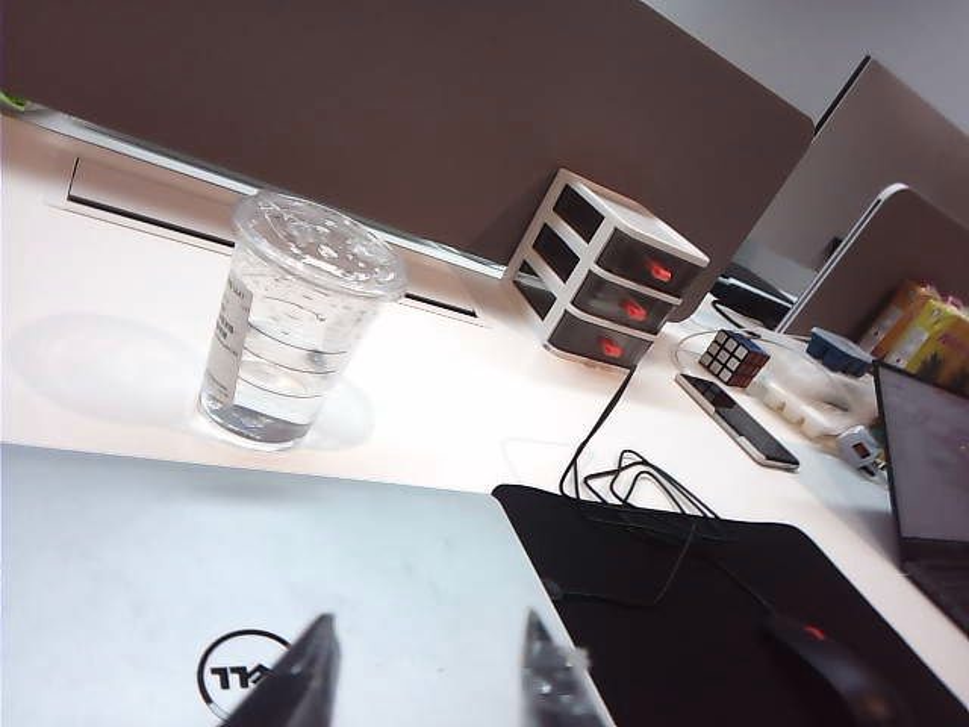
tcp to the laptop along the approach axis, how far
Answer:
12.4 centimetres
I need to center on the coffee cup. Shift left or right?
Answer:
Left
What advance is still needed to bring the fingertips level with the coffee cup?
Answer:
23.9 centimetres
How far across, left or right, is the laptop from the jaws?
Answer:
9.7 centimetres to the left
